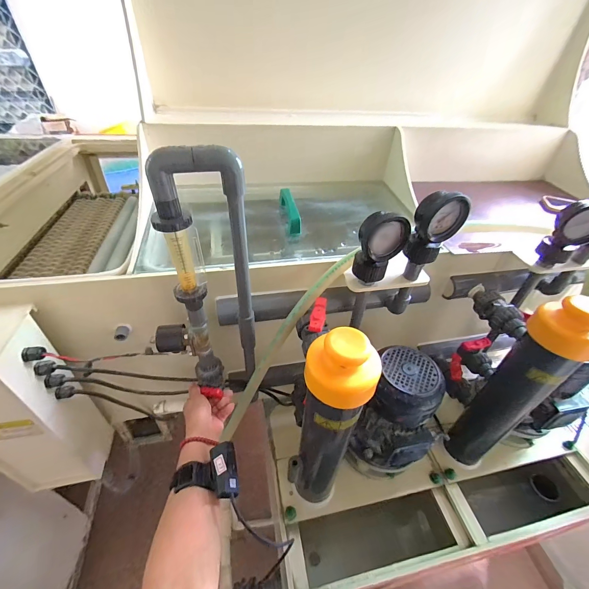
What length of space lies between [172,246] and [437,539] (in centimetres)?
90.7

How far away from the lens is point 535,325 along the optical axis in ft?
1.641

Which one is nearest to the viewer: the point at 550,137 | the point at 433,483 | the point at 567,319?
the point at 567,319

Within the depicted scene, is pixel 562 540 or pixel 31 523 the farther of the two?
pixel 562 540

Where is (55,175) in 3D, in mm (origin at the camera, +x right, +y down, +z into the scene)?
(-844, -420, 1036)

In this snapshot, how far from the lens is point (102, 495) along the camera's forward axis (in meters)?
1.095

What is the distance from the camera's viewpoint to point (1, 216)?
29.94 inches

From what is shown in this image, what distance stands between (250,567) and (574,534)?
106.0 cm

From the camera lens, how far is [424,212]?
0.445 meters

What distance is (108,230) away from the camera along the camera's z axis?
1.012m

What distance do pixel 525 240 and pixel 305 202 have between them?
1.637ft

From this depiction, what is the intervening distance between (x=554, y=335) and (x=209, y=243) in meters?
0.710

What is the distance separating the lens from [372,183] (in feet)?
2.687

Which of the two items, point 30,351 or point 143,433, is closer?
point 30,351

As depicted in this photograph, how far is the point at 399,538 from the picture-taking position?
29.92 inches

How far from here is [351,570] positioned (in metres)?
0.764

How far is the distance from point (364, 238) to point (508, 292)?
468mm

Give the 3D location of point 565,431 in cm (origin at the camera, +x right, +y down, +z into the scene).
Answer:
(73.6, 37.2, 79.4)

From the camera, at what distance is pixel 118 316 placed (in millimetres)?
589

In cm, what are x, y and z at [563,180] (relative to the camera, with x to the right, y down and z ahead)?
(81.3, -34.5, 88.5)

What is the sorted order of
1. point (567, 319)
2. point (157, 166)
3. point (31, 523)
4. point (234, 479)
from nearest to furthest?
point (157, 166)
point (234, 479)
point (567, 319)
point (31, 523)

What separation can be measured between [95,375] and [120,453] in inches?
34.35

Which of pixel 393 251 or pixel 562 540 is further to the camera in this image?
pixel 562 540
